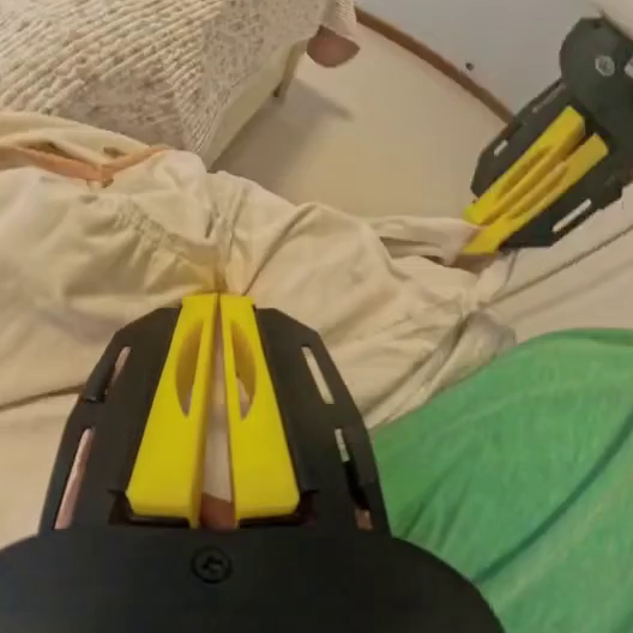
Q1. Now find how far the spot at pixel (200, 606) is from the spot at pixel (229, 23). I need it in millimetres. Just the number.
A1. 546

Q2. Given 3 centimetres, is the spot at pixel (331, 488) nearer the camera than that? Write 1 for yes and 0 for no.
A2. 0

